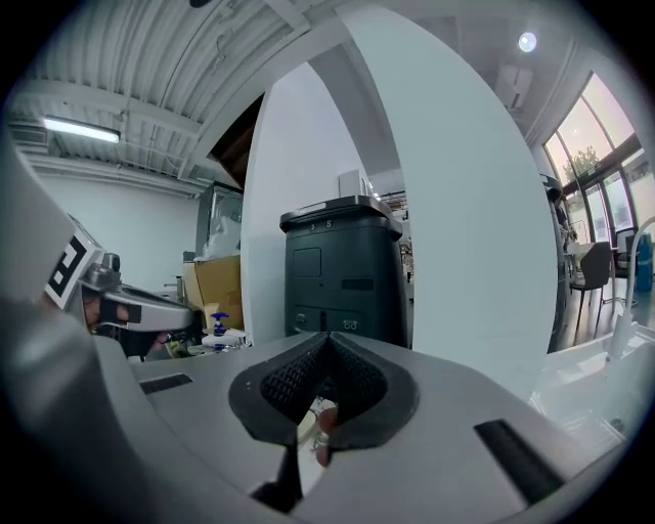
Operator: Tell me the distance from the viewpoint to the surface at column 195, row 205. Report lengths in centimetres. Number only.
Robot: 258.7
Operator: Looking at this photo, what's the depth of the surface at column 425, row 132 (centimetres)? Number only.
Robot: 17.3
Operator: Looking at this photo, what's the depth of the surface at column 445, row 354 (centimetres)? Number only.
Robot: 15.7
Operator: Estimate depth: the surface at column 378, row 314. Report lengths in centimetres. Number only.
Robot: 53.7
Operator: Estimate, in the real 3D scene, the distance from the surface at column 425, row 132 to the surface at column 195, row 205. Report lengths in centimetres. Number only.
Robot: 394.6
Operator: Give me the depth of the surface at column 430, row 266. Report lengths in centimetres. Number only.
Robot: 17.7
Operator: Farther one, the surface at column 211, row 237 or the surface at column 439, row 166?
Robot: surface at column 211, row 237
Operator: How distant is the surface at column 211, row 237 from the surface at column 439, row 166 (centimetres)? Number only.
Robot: 172.9
